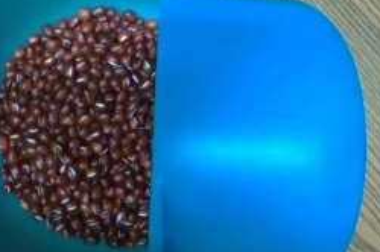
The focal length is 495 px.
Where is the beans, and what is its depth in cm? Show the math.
Position in the image: (76, 125)
Opposite edges: (65, 237), (76, 14)
Span in pixels = √((76 − 65)² + (237 − 14)²) = 223 px
True span ≈ 11.7 cm
Depth = focal length × true span / span in pixels = 495 × 11.7 / 223 = 26.0 cm
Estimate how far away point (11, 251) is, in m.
0.231
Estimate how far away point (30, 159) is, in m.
0.253
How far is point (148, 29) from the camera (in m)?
0.268
